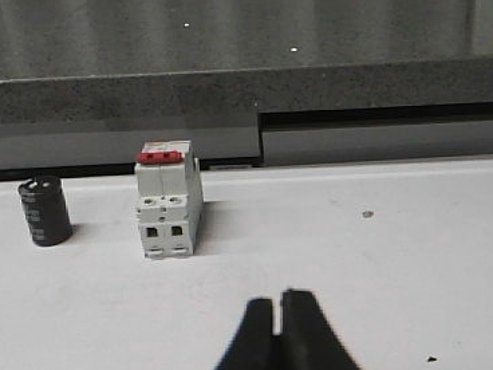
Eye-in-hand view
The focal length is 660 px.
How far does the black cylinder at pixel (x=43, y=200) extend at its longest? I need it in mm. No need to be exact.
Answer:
close to 51 mm
